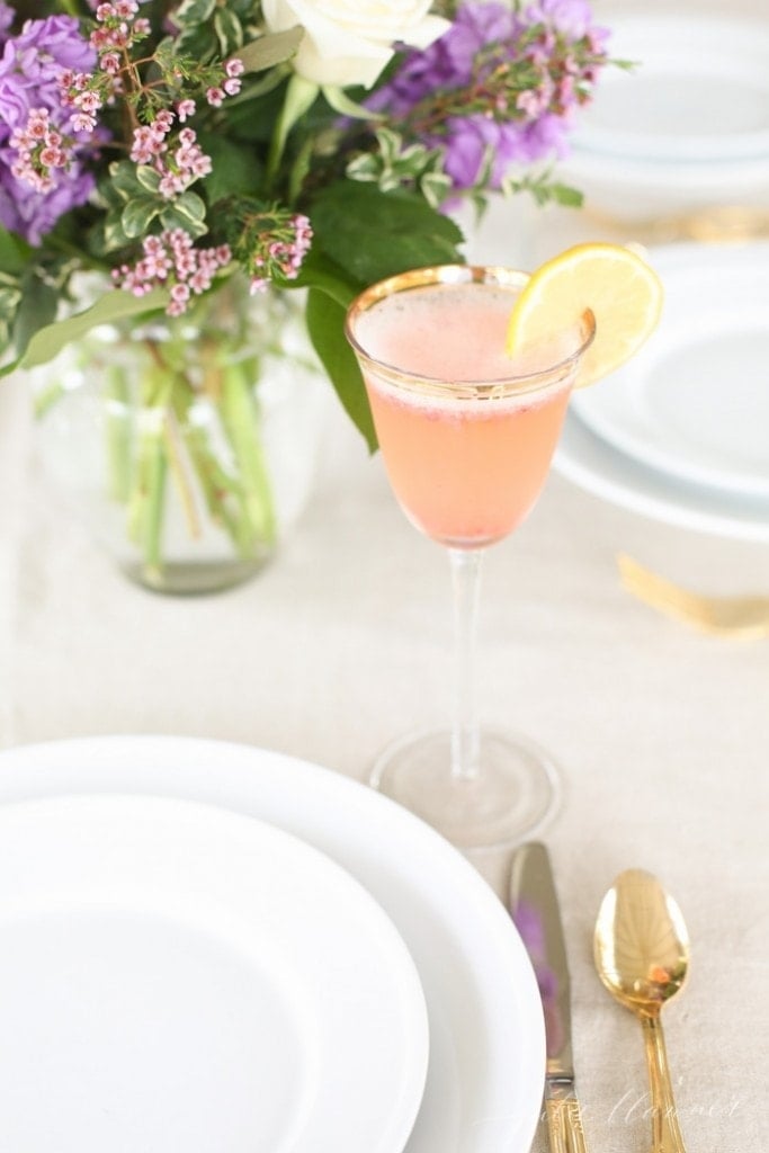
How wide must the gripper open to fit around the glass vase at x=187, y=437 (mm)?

121 millimetres.

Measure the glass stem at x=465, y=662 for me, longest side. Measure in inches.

3.1 inches.

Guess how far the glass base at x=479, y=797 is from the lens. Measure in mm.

723 millimetres.

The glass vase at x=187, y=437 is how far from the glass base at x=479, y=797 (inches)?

7.1 inches.

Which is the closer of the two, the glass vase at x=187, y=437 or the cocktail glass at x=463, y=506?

The cocktail glass.

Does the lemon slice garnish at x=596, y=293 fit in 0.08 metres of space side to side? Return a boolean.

True

